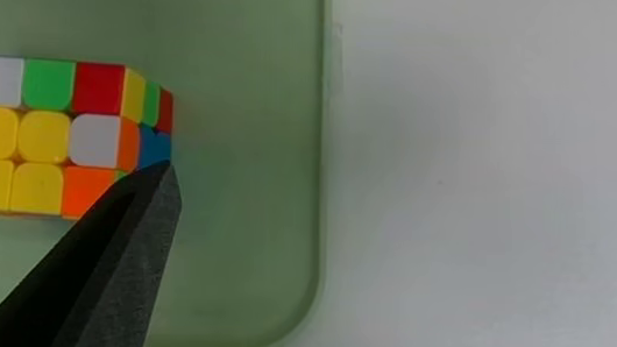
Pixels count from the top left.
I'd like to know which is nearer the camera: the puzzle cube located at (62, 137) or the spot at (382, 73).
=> the puzzle cube located at (62, 137)
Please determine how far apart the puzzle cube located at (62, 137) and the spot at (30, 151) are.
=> 1.2 cm
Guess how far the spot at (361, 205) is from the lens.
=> 31.8 cm
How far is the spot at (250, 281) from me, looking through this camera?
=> 32.0 cm
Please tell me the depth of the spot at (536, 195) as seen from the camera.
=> 30.8 cm
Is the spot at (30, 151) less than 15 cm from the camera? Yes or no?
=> no
